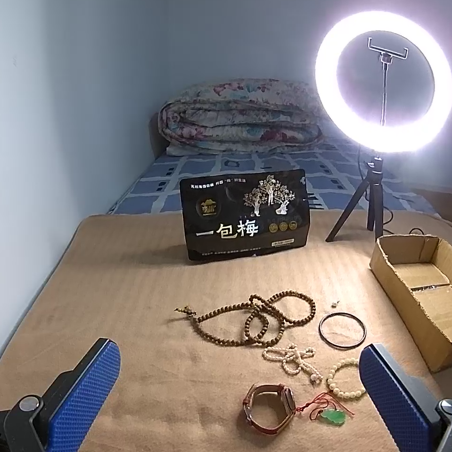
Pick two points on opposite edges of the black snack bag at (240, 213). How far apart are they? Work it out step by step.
Physical size ≈ 23.8 cm
Opposite edges: (183, 220), (308, 206)
Size in pixels = sqrt((308 - 183)^2 + (220 - 206)^2) = 126 px
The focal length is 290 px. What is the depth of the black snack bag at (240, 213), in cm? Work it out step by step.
Depth = focal length * physical size / size in pixels = 290 * 23.8 / 126 = 54.8 cm
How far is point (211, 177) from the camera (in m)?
0.498
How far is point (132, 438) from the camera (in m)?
0.271
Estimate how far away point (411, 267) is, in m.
0.503
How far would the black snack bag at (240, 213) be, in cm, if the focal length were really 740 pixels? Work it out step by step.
Depth = focal length * physical size / size in pixels = 740 * 23.8 / 126 = 139.8 cm
